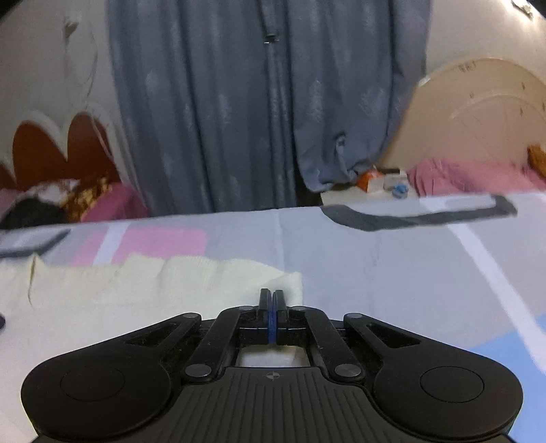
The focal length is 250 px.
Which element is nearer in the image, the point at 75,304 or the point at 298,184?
the point at 75,304

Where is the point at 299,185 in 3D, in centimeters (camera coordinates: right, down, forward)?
(11.0, -21.1, 105.0)

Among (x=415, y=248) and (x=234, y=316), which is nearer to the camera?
(x=234, y=316)

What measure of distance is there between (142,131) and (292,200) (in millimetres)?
735

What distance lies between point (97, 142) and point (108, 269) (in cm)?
115.6

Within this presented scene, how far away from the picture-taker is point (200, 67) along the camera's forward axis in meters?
0.776

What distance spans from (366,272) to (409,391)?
0.121m

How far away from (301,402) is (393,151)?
1122mm

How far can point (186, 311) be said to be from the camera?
0.146 m

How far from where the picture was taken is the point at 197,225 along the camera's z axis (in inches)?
8.71

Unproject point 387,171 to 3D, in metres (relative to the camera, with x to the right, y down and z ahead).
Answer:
(0.492, -0.276, 0.996)

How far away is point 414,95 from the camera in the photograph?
0.813 m

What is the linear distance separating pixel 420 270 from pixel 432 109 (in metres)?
1.067

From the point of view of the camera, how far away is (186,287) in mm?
162

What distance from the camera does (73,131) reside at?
0.916 m

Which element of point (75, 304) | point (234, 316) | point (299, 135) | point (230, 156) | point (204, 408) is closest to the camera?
point (204, 408)

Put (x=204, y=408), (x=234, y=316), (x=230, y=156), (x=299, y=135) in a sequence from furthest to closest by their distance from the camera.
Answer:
(x=230, y=156)
(x=299, y=135)
(x=234, y=316)
(x=204, y=408)

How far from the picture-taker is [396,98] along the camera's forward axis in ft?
2.542

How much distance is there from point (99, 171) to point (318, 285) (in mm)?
1312

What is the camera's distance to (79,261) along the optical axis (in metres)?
0.194

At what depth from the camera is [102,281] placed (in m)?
0.171

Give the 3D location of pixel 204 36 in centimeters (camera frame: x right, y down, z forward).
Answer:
(-25.4, -74.3, 71.0)
